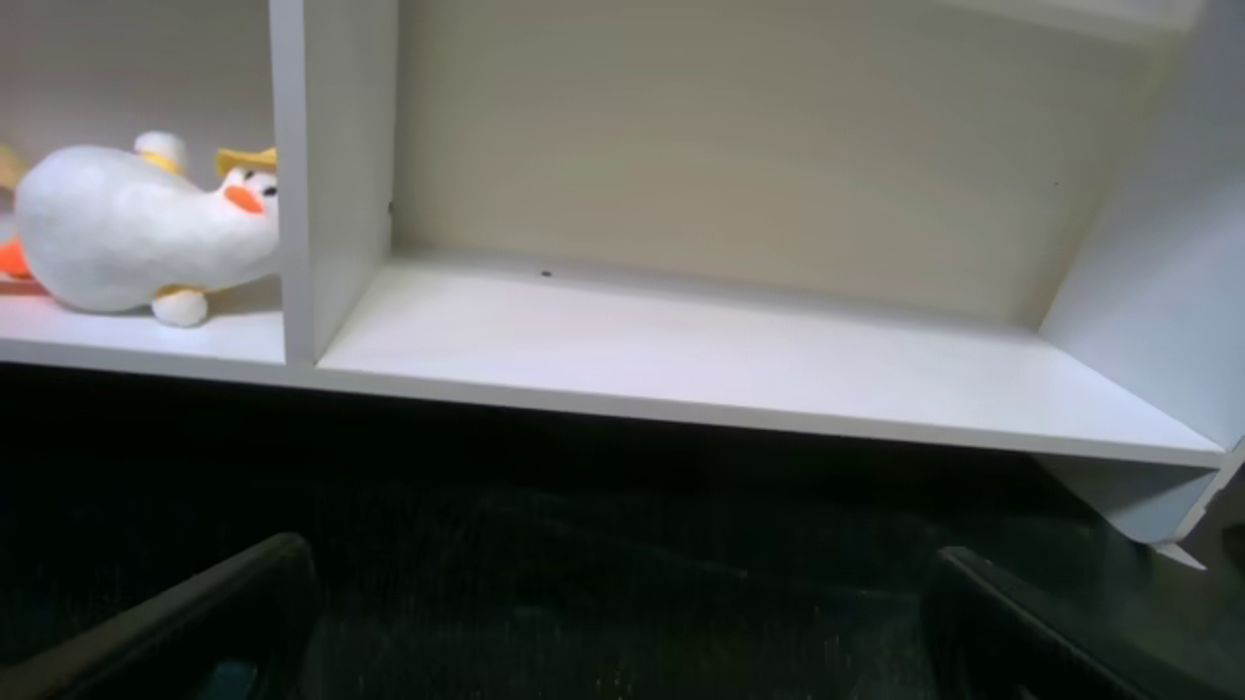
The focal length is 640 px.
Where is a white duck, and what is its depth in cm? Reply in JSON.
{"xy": [137, 242], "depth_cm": 29.2}
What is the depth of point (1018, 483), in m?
0.49
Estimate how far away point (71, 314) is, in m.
0.31
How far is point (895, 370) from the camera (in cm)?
41.7
